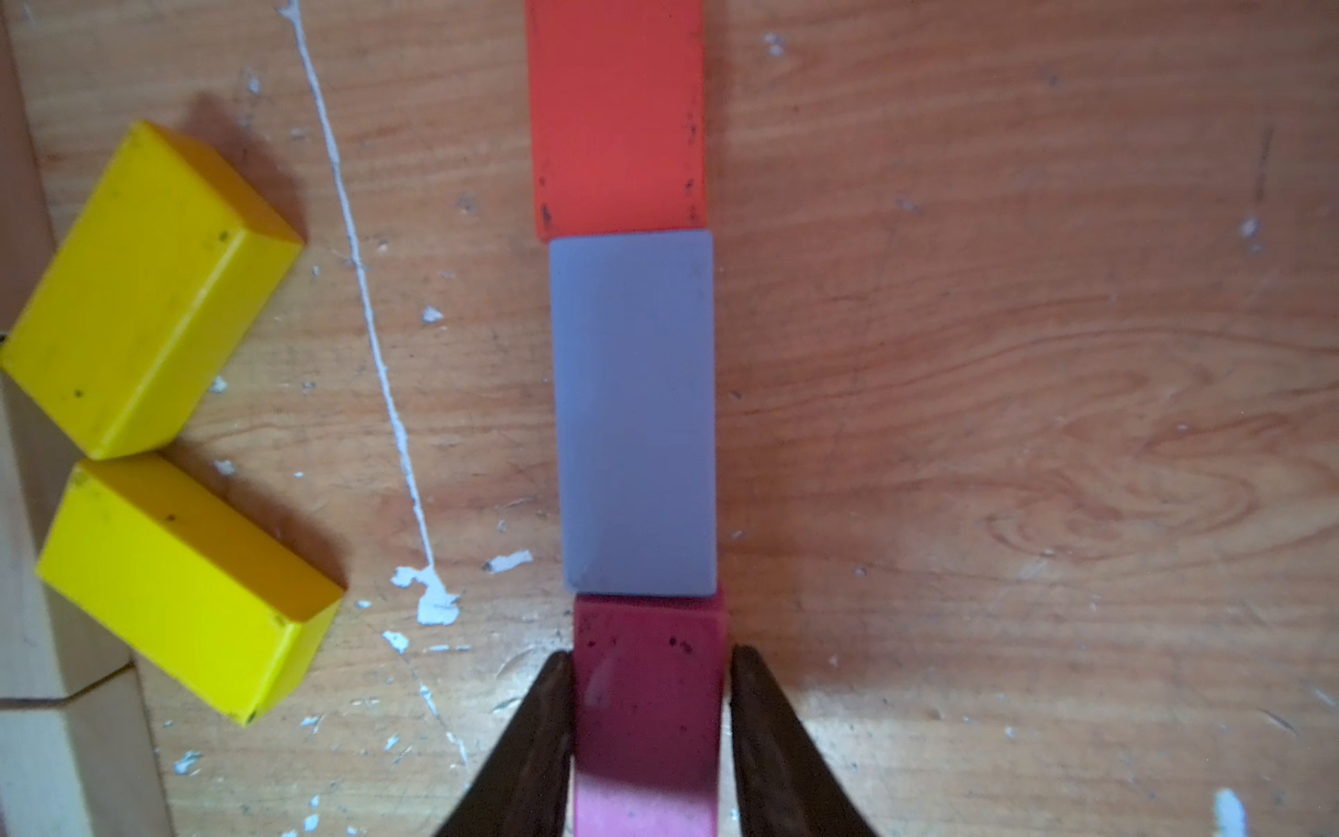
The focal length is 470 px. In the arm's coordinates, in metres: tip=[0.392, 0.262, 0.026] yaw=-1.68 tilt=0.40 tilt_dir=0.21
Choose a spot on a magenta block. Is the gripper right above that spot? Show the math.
Magenta block: at (650, 725)
Going straight down, the gripper lands at: (658, 675)
Gap right in the picture ≈ 0.000 m
Gap up in the picture ≈ -0.002 m
Picture right, in the arm's axes = (cos(yaw), sin(yaw)) = (cos(-1.68), sin(-1.68)) = (-0.109, -0.994)
Picture up, in the arm's axes = (-sin(yaw), cos(yaw)) = (0.994, -0.109)
Move = gap right * picture right + gap up * picture up = 0.000 * (-0.109, -0.994) + (-0.002) * (0.994, -0.109) = (-0.002, 0.000) m
Goal = tip + move = (0.392, 0.262) + (-0.002, 0.000) = (0.390, 0.262) m
Length of the move = sqrt((-0.002)^2 + 0.000^2) = 0.002 m
Lined up (within 0.02 m)? 0.002 < 0.02, so yes
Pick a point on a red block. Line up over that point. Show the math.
Red block: at (616, 115)
Going straight down, the gripper lands at: (658, 675)
Gap right in the picture ≈ -0.007 m
Gap up in the picture ≈ 0.098 m
Picture right, in the arm's axes = (cos(yaw), sin(yaw)) = (cos(-1.68), sin(-1.68)) = (-0.109, -0.994)
Picture up, in the arm's axes = (-sin(yaw), cos(yaw)) = (0.994, -0.109)
Move = gap right * picture right + gap up * picture up = -0.007 * (-0.109, -0.994) + 0.098 * (0.994, -0.109) = (0.098, -0.004) m
Goal = tip + move = (0.392, 0.262) + (0.098, -0.004) = (0.490, 0.258) m
Length of the move = sqrt(0.098^2 + (-0.004)^2) = 0.098 m
Lined up to begin with (within 0.02 m)? 0.098 >= 0.02, so no
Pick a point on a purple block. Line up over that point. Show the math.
Purple block: at (633, 413)
Going straight down, the gripper lands at: (658, 675)
Gap right in the picture ≈ -0.003 m
Gap up in the picture ≈ 0.050 m
Picture right, in the arm's axes = (cos(yaw), sin(yaw)) = (cos(-1.68), sin(-1.68)) = (-0.109, -0.994)
Picture up, in the arm's axes = (-sin(yaw), cos(yaw)) = (0.994, -0.109)
Move = gap right * picture right + gap up * picture up = -0.003 * (-0.109, -0.994) + 0.050 * (0.994, -0.109) = (0.050, -0.002) m
Goal = tip + move = (0.392, 0.262) + (0.050, -0.002) = (0.442, 0.260) m
Length of the move = sqrt(0.050^2 + (-0.002)^2) = 0.050 m
Lined up to begin with (within 0.02 m)? 0.050 >= 0.02, so no
